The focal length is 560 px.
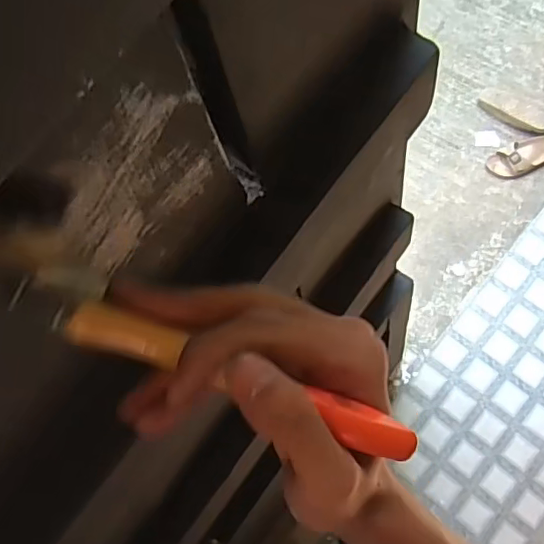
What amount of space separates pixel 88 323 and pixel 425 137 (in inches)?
67.99

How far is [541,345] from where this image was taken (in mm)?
1440

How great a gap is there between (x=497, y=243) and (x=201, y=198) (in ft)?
4.62

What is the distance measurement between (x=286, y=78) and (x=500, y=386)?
1273 millimetres

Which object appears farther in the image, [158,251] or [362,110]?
[362,110]

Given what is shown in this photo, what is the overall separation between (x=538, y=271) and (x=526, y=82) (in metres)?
0.66

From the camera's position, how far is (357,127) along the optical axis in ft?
1.40

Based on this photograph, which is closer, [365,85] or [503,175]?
[365,85]

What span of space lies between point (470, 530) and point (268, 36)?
1.32 metres

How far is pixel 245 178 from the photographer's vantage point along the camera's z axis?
0.43 meters

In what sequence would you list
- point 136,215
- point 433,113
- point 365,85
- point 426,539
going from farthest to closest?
1. point 433,113
2. point 365,85
3. point 136,215
4. point 426,539

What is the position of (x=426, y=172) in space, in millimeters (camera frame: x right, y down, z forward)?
(481, -304, 1727)

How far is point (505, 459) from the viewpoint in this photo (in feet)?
4.39

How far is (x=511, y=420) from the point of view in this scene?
1372 mm

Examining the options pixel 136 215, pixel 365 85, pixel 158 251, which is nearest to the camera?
pixel 136 215

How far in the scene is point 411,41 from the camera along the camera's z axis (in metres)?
0.45

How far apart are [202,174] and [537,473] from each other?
1.33 meters

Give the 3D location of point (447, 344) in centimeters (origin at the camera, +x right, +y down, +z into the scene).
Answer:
(48.5, 19.9, 147.9)

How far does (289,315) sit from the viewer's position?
21.4 centimetres

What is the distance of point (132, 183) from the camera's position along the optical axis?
1.020ft

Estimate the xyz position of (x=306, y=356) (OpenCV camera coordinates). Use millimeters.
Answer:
(13, 32, 211)

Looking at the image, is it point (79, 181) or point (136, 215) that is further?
point (136, 215)

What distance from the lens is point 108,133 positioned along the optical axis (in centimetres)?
28.1
